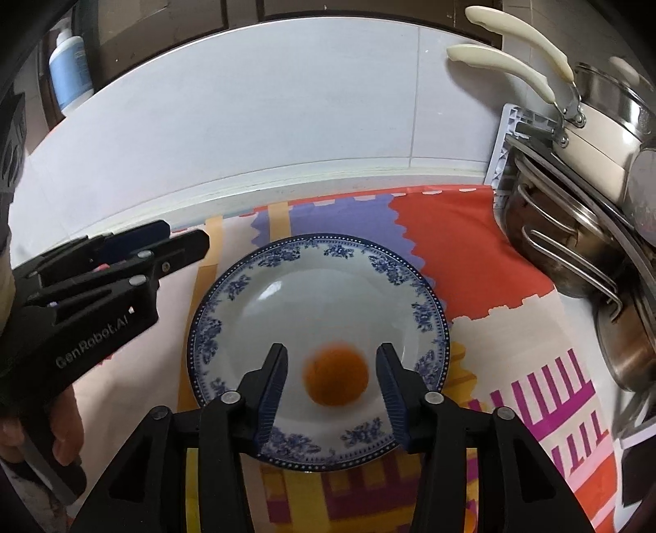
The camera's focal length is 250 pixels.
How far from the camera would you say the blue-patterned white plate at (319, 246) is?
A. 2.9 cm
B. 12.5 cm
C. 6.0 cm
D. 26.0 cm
D. 26.0 cm
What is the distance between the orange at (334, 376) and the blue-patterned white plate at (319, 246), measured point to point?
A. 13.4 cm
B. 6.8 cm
A. 13.4 cm
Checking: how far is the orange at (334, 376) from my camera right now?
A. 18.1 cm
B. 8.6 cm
A. 18.1 cm
